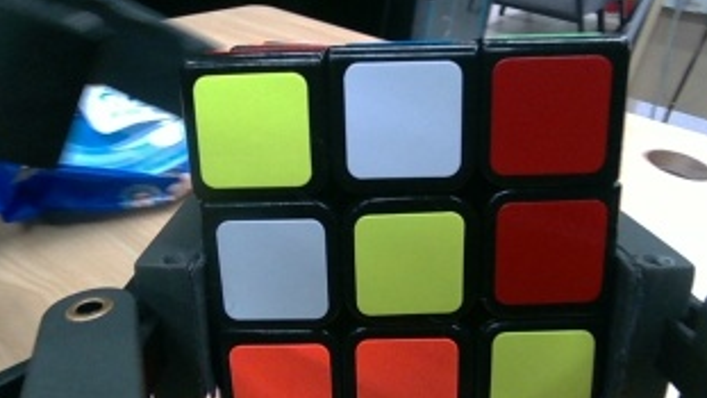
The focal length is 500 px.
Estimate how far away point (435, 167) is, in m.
0.06
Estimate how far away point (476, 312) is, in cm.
7.1
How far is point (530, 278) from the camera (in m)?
0.07
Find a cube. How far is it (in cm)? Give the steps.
Pixel: (403, 251)
Edge pixels: (203, 243), (614, 230)
Apparent size = sqrt((614 - 203)^2 + (243 - 230)^2) = 411 px
True size ≈ 5.6 cm
Depth = focal length * true size / apparent size = 500 * 5.6 / 411 = 6.8 cm
